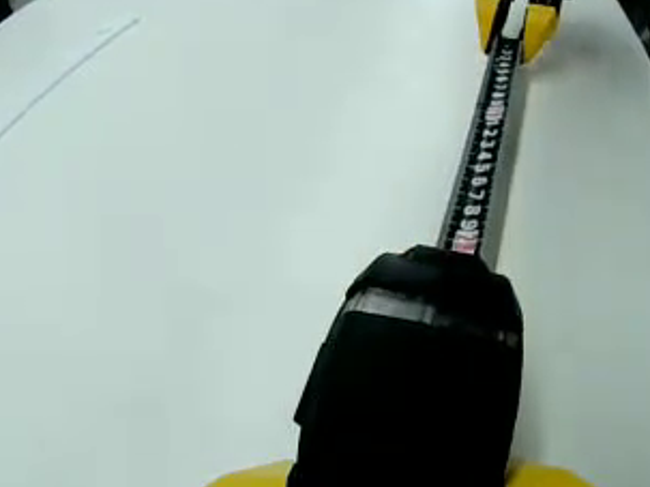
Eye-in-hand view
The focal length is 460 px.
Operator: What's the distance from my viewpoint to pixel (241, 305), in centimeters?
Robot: About 20.0 cm
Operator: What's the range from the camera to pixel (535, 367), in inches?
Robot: About 6.3 in
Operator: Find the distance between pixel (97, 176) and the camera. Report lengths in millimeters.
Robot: About 281 mm
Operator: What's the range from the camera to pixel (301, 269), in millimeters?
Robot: About 208 mm
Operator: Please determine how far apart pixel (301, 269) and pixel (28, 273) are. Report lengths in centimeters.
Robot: About 17.5 cm
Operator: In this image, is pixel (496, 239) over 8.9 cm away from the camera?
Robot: Yes
